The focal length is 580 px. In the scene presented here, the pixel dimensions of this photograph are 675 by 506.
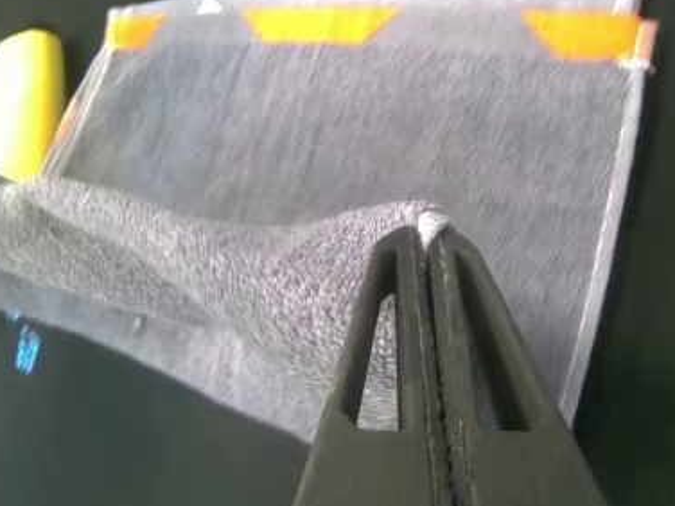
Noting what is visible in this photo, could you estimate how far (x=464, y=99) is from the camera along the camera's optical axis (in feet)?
0.82

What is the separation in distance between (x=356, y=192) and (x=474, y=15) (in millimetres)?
94

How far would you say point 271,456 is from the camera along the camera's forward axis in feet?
0.91

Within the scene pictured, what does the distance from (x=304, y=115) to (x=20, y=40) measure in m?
0.23

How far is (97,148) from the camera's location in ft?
1.22

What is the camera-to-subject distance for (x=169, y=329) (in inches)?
12.48

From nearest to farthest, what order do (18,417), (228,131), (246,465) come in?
(246,465) → (228,131) → (18,417)

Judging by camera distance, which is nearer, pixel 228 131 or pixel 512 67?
pixel 512 67

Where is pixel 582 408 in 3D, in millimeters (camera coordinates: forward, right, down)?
(208, 91, 57)

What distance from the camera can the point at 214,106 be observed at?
1.086ft

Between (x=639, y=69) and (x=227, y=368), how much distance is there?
227 millimetres

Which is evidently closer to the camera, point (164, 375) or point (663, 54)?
point (663, 54)

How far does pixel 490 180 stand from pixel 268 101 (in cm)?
13.2

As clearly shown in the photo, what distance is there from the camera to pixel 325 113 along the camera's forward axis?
0.29 metres

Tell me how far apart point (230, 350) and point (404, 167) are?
0.410 feet

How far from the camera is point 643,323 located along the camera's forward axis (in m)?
0.20

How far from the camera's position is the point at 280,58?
0.31 metres

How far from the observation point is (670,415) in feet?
0.63

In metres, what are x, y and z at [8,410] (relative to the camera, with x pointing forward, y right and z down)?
(0.394, -0.217, 0.104)

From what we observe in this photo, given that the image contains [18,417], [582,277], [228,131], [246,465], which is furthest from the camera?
[18,417]

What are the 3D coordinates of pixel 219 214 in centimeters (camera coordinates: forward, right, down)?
(31.3, -6.1, -2.0)

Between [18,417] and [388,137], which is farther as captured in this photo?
[18,417]

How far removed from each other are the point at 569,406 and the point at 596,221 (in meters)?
0.07
